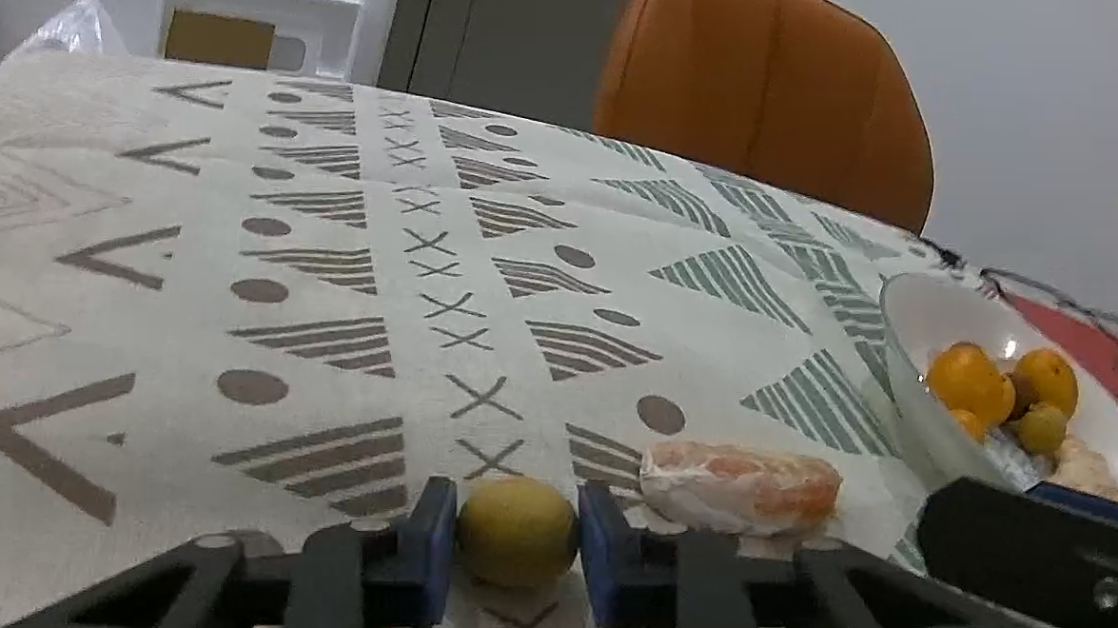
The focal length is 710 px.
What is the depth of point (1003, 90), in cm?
93.8
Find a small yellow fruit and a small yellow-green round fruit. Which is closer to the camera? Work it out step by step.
Small yellow fruit: pixel (1043, 369), depth ≈ 29.5 cm
Small yellow-green round fruit: pixel (515, 528), depth ≈ 13.0 cm
Compare the depths: 13.0 < 29.5
Closer to the camera: small yellow-green round fruit
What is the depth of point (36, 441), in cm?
13.8
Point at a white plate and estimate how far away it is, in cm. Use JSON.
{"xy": [932, 314], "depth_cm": 31.2}
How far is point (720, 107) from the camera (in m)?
0.700
